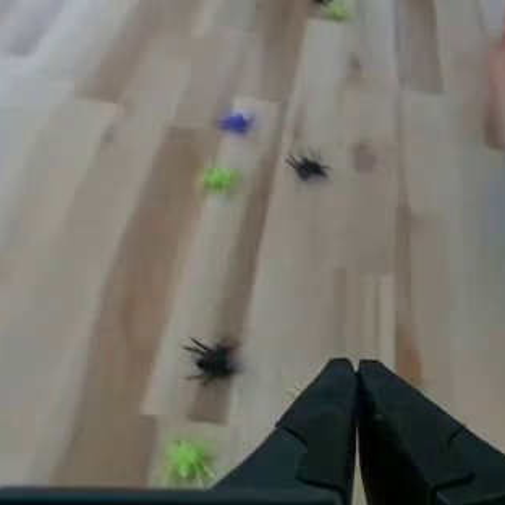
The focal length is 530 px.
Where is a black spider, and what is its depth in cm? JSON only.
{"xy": [216, 358], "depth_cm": 29.4}
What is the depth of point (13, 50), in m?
0.442
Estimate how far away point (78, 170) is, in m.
0.368
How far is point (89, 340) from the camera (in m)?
0.293
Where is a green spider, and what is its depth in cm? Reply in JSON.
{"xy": [190, 458], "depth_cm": 26.1}
